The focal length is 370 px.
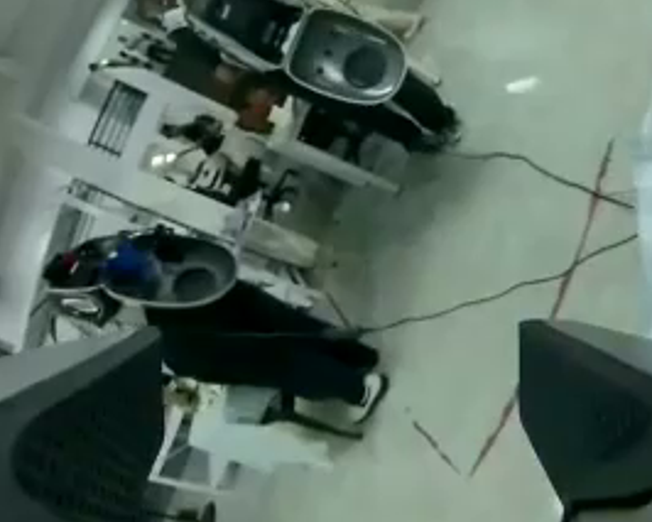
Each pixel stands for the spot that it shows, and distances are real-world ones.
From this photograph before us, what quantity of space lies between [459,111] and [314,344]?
1389mm

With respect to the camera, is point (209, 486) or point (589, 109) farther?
point (209, 486)

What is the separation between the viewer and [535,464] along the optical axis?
0.967 m

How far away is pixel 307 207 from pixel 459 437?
2389mm

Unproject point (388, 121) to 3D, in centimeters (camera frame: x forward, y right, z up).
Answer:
(184.6, 33.5, 73.2)

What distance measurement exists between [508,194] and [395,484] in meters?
1.234

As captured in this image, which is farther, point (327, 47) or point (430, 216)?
point (430, 216)

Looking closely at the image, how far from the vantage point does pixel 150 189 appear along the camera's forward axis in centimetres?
269.8

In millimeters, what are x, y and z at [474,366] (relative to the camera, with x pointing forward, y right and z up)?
(1299, 515, -391)

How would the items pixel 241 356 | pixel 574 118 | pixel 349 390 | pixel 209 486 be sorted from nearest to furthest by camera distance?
1. pixel 574 118
2. pixel 241 356
3. pixel 349 390
4. pixel 209 486

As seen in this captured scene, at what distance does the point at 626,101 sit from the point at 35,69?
3552 mm

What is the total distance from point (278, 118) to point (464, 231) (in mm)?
1333

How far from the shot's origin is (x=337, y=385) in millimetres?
1642

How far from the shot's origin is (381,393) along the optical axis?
68.57 inches

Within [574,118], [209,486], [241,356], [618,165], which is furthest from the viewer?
[209,486]

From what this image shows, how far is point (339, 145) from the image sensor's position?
2852mm

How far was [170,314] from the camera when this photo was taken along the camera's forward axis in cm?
134.6

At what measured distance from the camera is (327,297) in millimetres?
2669

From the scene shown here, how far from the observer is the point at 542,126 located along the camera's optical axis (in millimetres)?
1242

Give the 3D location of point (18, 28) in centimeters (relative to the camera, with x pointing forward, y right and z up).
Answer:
(192.9, -234.3, 153.4)

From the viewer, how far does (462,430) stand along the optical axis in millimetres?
1257

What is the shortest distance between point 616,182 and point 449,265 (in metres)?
0.767

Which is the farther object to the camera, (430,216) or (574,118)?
(430,216)
